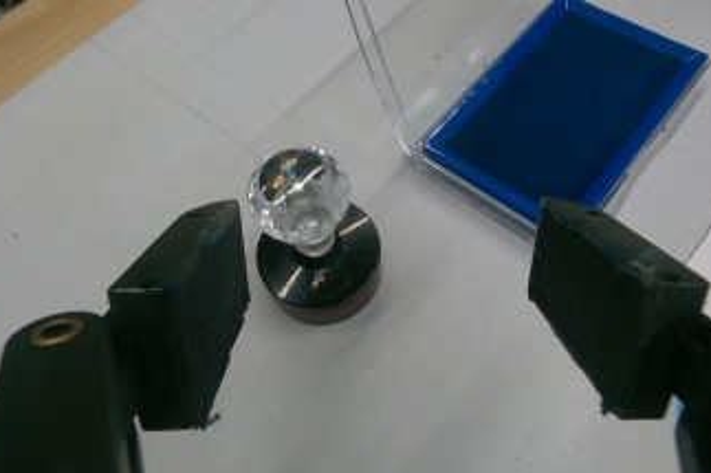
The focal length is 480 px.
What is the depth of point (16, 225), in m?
0.241
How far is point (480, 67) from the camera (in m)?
0.266
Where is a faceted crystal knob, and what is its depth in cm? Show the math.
Position in the image: (298, 183)
Endpoints: (277, 239), (323, 152)
Apparent span = sqrt((323 - 277)**2 + (239 - 152)**2) = 98 px
True span ~ 3.3 cm
Distance from the camera = focal length * true span / apparent span = 480 * 3.3 / 98 = 16.2 cm
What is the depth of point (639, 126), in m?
0.226
